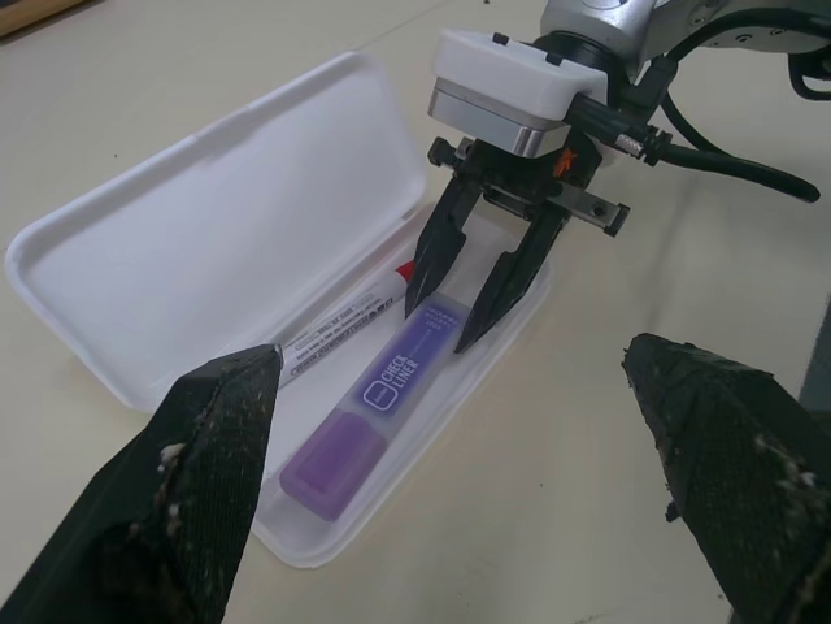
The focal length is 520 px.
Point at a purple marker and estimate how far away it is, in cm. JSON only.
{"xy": [335, 460], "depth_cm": 21.8}
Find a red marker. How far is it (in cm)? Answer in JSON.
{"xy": [321, 338], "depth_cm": 26.5}
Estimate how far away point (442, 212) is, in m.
0.254
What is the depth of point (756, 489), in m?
0.065
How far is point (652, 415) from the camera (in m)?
0.094
